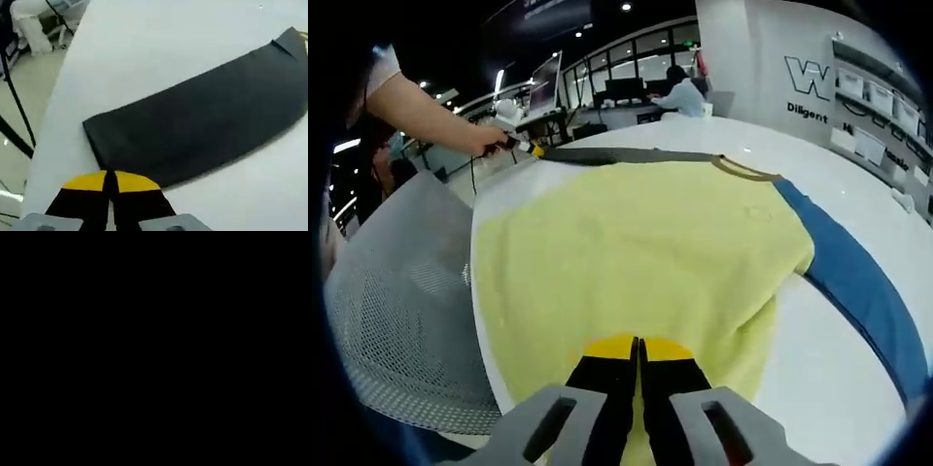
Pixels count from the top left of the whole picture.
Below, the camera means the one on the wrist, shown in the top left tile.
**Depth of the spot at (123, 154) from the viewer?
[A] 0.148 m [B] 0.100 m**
[A]

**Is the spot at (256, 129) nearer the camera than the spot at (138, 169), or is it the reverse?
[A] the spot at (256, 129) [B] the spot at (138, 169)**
[B]

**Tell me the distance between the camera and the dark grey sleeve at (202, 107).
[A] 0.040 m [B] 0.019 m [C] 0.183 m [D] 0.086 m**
[C]

